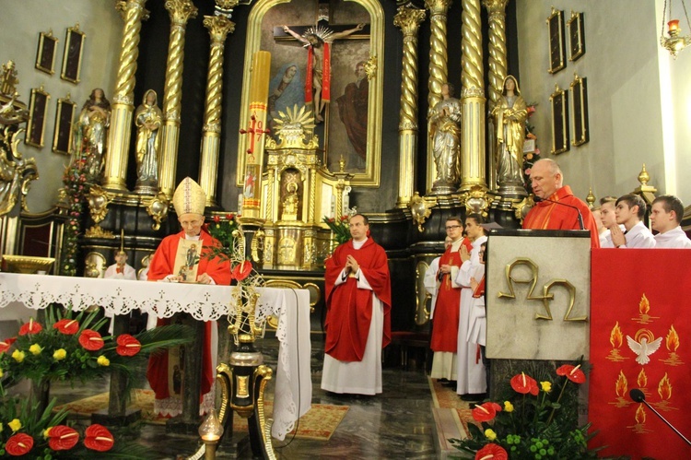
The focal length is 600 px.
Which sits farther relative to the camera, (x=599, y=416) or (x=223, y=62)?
(x=223, y=62)

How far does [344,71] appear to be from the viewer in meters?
12.2

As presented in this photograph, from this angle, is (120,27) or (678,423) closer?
(678,423)

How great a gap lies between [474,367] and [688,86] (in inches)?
162

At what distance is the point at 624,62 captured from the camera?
26.8 ft

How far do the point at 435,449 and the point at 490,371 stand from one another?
1.21 meters

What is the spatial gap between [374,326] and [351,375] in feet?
1.83

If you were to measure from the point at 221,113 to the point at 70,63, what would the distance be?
2.87 meters

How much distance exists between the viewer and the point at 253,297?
11.7 ft

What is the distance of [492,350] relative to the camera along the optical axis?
3.08m

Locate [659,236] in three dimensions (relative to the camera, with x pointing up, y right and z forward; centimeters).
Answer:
(-5, 225, 431)

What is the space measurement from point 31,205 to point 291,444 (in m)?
8.14

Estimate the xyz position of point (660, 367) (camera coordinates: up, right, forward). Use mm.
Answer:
(-679, 1557, 2979)

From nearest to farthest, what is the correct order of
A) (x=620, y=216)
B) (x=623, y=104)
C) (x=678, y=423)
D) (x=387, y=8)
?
1. (x=678, y=423)
2. (x=620, y=216)
3. (x=623, y=104)
4. (x=387, y=8)

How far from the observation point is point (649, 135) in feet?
24.5

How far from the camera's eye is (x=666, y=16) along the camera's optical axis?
7.25m

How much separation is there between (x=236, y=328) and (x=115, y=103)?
877 cm

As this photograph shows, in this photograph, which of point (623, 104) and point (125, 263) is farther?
point (125, 263)

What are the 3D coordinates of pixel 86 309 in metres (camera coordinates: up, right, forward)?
(-0.48, -1.58, 3.67)

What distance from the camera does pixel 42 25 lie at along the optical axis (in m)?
10.8

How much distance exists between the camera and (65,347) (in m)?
2.78

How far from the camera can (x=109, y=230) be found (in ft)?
34.6

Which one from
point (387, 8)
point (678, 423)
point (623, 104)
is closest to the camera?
point (678, 423)
